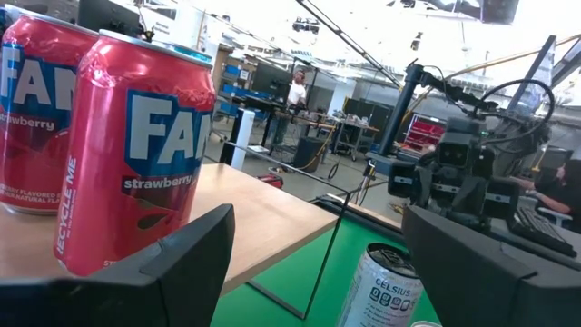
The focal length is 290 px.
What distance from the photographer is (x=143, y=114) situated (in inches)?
5.05

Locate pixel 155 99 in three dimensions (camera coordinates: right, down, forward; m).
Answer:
(-0.060, -0.029, 0.128)

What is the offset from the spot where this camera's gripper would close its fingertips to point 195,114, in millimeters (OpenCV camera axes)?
(-58, -44, 34)

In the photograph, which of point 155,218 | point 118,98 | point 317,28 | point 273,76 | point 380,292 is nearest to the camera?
point 118,98

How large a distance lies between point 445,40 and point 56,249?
4745 millimetres

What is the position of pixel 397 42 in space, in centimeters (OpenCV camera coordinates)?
(146.0, -174.2, 410.0)

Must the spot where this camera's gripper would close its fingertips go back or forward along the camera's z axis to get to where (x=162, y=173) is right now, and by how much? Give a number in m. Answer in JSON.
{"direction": "forward", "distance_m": 0.032}

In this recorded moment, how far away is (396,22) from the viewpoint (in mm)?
4032

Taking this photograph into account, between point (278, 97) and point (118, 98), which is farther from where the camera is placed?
point (278, 97)

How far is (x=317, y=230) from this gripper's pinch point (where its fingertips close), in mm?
202

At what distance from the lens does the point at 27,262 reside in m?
0.152

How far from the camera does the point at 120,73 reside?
123 millimetres

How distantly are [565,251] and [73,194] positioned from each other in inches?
43.12

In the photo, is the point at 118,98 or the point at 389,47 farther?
the point at 389,47

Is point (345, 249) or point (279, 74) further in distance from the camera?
point (279, 74)

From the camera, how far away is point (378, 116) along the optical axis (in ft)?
14.378

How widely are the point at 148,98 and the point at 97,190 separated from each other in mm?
49

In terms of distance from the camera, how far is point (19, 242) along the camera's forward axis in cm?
16.4

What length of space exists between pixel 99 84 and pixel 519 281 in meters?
0.156

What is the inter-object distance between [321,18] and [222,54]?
58.67 inches

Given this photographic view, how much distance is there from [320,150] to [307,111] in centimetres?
66.1

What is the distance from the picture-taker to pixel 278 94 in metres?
3.805

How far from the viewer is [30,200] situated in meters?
0.182

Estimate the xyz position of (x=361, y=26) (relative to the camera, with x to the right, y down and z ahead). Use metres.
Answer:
(0.968, -1.967, 4.119)

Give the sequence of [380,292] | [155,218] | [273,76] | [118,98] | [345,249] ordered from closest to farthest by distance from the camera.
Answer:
[118,98] → [155,218] → [380,292] → [345,249] → [273,76]

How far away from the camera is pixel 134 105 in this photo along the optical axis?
126 mm

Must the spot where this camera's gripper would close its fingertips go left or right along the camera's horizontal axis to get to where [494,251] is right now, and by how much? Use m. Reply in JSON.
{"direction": "right", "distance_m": 0.038}
